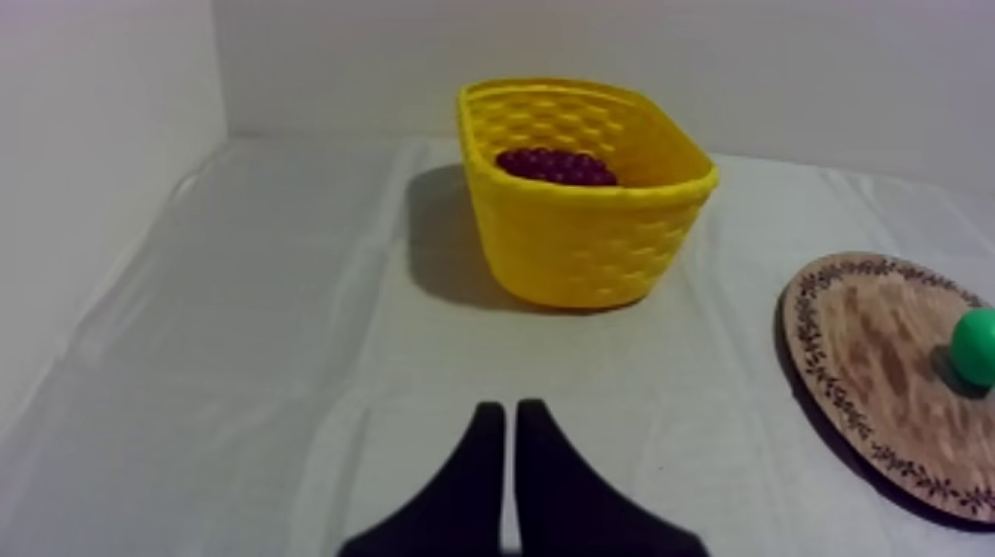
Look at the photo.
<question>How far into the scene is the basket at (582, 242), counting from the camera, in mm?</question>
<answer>376 millimetres</answer>
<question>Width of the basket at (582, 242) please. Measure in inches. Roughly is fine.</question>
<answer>6 inches</answer>
